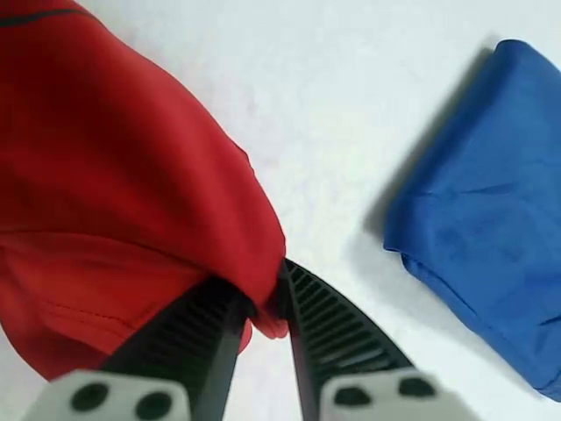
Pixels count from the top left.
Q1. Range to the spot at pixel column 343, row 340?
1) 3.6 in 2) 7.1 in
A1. 1

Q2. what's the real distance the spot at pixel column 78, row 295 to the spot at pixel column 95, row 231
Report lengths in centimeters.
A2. 2.7 cm

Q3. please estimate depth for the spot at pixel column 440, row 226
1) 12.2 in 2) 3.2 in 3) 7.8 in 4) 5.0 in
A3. 3

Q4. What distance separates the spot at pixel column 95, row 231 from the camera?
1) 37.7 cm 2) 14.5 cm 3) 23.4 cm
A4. 2

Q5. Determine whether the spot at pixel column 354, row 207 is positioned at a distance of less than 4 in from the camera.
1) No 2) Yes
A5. 1

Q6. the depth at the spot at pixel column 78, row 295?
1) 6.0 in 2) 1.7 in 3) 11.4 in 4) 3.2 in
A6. 1

